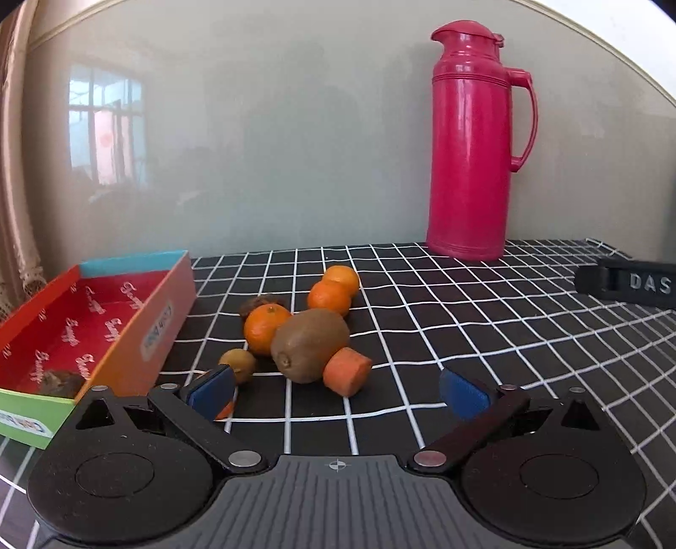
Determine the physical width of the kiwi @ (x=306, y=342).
Around 3.9 centimeters.

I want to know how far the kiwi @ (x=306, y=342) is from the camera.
Around 20.4 centimeters.

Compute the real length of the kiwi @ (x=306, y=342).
Around 5.8 centimeters.

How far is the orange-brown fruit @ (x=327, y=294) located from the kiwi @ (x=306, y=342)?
Around 9.0 centimeters.

